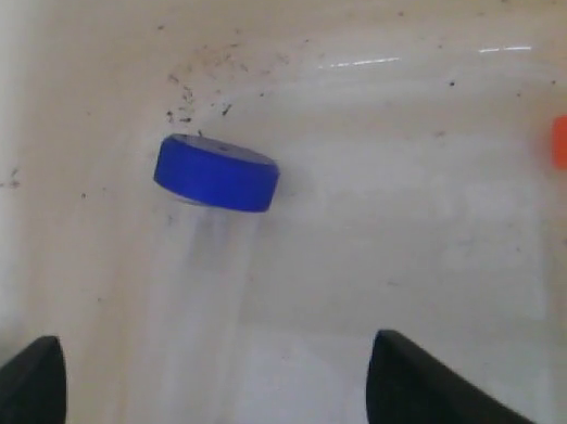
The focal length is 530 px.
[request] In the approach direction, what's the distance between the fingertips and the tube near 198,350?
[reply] Roughly 53 millimeters.
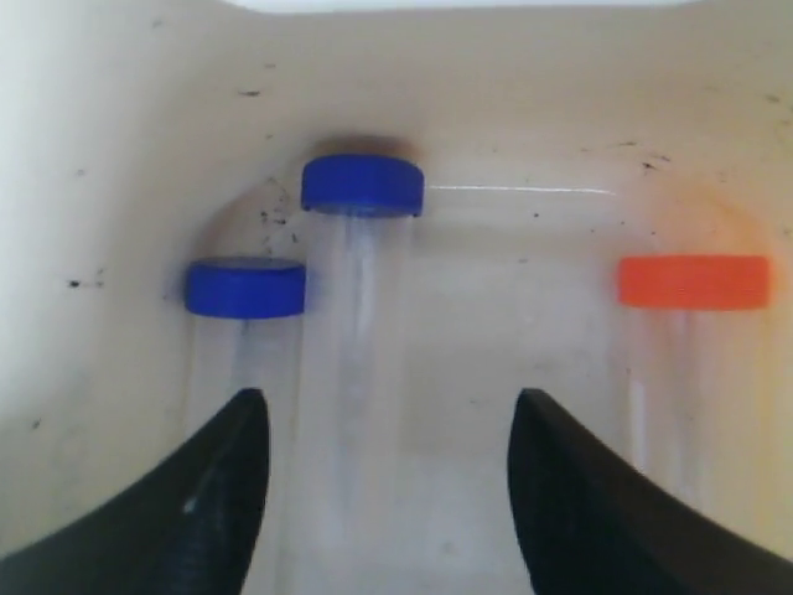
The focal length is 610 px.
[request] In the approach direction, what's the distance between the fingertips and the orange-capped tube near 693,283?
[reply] Roughly 47 millimeters.
